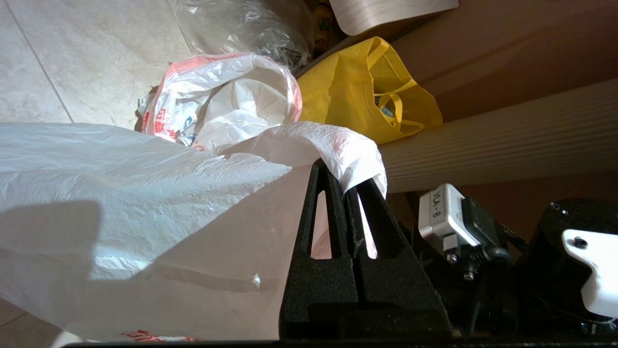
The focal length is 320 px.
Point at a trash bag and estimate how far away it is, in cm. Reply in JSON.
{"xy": [267, 28], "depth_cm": 80.7}
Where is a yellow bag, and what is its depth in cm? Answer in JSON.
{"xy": [361, 79], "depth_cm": 61.3}
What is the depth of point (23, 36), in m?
0.62
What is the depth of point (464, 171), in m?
0.64
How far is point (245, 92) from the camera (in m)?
0.60
